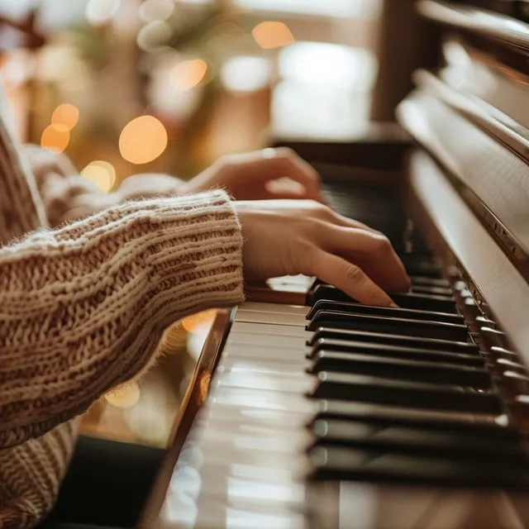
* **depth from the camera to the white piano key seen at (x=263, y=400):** 0.52 m
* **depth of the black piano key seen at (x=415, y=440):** 0.48 m
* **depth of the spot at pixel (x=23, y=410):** 0.56 m
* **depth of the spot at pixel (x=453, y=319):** 0.60 m
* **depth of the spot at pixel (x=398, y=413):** 0.50 m
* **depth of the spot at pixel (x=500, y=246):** 0.62 m
